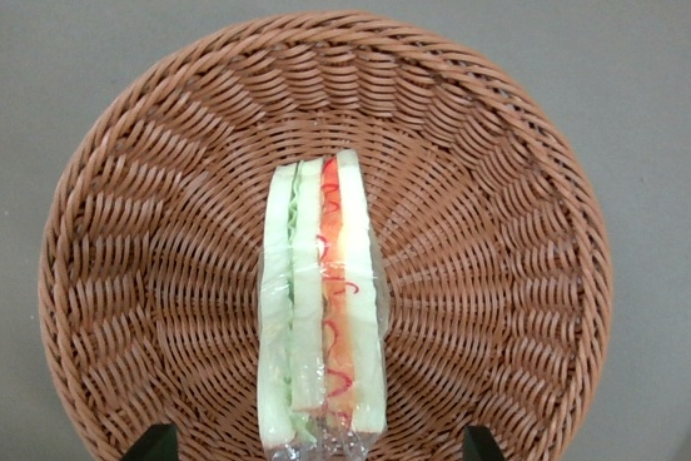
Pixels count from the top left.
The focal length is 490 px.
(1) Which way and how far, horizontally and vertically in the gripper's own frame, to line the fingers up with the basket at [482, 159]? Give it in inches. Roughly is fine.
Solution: right 3 in / up 4 in
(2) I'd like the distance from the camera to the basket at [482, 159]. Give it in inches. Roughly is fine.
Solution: ~10 in
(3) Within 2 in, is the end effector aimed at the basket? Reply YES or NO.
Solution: NO
